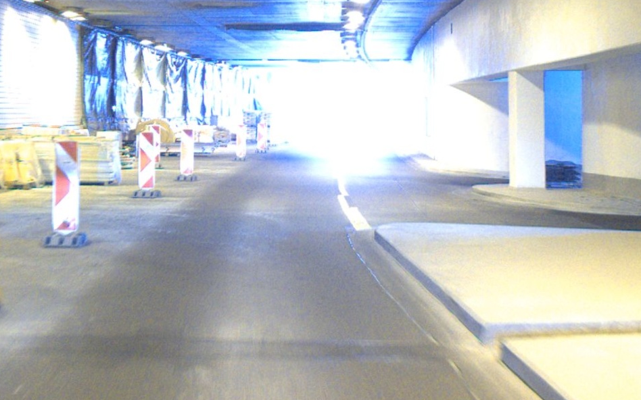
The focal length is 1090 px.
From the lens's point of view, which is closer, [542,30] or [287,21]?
[542,30]

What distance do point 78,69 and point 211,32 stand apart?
7.02 m

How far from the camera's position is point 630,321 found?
25.8ft

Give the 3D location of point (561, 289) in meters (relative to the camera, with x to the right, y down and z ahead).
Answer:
(1.91, 0.67, 9.02)

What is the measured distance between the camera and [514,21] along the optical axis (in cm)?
2236

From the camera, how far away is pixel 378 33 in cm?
4082

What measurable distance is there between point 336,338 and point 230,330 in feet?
2.52

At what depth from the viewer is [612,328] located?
7843mm

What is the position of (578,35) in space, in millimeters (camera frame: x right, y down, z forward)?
(4054, -2485, 17528)

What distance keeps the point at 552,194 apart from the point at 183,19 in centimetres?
1736

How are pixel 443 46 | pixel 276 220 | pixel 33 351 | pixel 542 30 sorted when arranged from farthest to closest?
pixel 443 46, pixel 542 30, pixel 276 220, pixel 33 351

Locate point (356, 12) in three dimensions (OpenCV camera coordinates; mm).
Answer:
(1035, -5067, 30897)

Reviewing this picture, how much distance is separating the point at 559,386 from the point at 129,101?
39078mm

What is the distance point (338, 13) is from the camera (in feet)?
107

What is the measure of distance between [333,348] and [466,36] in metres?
22.5

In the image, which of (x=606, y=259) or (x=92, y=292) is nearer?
(x=92, y=292)

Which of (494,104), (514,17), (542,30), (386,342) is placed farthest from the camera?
(494,104)

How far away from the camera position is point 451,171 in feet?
103

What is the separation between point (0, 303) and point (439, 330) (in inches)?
129

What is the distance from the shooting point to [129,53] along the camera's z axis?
1717 inches

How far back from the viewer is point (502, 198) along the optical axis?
69.3ft

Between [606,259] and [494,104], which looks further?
[494,104]

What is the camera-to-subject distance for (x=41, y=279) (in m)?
10.00
